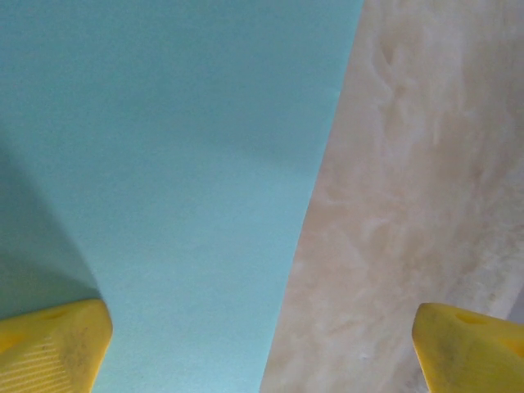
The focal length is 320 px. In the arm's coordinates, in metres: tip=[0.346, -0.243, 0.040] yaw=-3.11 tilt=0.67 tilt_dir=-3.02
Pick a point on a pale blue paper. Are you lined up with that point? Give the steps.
Pale blue paper: at (168, 123)
Spot straight below the gripper: (213, 274)
Error right in the picture ≈ -0.010 m
Error up in the picture ≈ 0.053 m
Picture right, in the arm's axes = (cos(yaw), sin(yaw)) = (cos(-3.11), sin(-3.11)) = (-1.000, -0.032)
Picture up, in the arm's axes = (-sin(yaw), cos(yaw)) = (0.032, -1.000)
Move = error right × picture right + error up × picture up = -0.010 × (-1.000, -0.032) + 0.053 × (0.032, -1.000) = (0.012, -0.053) m
New position = tip + move = (0.346, -0.243) + (0.012, -0.053) = (0.358, -0.296) m
Distance to move = √(0.012² + (-0.053)²) = 0.054 m
Lined up (within 0.02 m)? 0.054 ≥ 0.02, so no
